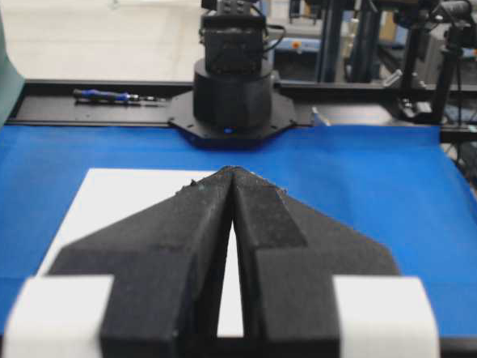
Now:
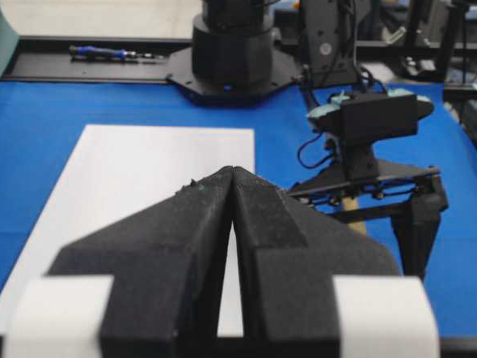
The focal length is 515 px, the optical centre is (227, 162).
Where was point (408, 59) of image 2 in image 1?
[405, 101]
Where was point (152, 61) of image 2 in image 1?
[154, 103]
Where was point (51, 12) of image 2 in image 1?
[55, 52]
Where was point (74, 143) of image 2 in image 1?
[77, 187]
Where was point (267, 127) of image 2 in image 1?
[267, 170]
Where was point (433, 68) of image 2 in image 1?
[430, 110]
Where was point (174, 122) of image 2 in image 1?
[175, 166]
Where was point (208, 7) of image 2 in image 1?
[206, 52]
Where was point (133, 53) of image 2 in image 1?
[136, 96]
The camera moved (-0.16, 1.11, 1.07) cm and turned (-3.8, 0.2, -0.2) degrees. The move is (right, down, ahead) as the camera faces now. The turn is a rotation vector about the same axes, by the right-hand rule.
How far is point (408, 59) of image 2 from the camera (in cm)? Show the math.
Same point in image 1: (405, 101)
Lens distortion: small
Corrected for the turn = (405, 101) rotated by (3.8, -0.2, 0.2) degrees = (405, 67)
Disparity in y = 67 - 59 = 8 px, too small to triangulate
Depth ≈ 86.2 cm
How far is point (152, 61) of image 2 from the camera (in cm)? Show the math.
Same point in image 1: (154, 103)
Lens distortion: small
Corrected for the turn = (154, 103) rotated by (3.8, -0.2, 0.2) degrees = (152, 68)
Disparity in y = 68 - 61 = 7 px, too small to triangulate
Depth ≈ 85.2 cm
